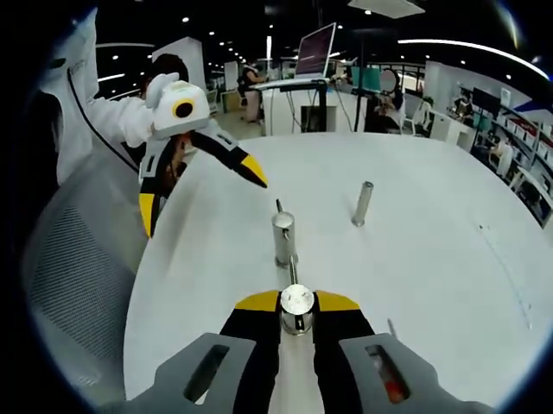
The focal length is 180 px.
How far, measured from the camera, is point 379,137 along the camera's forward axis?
532mm

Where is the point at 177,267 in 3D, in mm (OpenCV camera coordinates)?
(-138, 72, 190)

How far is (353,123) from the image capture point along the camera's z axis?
186.6 centimetres

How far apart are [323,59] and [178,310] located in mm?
751

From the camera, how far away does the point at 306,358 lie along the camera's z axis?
0.117 m

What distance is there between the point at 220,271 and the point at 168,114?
195 mm

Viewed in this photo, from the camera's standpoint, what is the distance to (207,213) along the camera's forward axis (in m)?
0.267

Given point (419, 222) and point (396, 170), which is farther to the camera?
point (396, 170)

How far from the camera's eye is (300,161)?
384mm

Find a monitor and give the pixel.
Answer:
[315, 47]

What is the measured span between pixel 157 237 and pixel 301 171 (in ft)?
0.938

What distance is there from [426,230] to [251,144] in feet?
1.519

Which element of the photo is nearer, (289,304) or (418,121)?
(289,304)

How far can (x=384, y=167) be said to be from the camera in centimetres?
36.2

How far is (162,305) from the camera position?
14.8 centimetres

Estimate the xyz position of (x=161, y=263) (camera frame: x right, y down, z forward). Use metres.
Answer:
(-0.169, 0.071, 0.192)

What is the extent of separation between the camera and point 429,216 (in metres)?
0.238

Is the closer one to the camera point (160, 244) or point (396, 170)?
point (160, 244)
